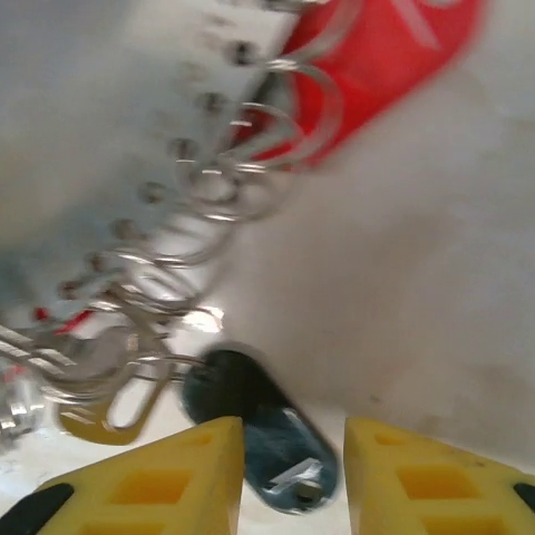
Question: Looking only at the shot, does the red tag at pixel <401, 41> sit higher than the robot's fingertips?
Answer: yes

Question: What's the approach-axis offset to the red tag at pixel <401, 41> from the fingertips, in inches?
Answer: 0.5 in

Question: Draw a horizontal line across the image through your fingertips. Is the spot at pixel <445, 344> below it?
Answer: no

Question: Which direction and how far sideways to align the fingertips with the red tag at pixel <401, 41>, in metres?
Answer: 0.018 m to the right

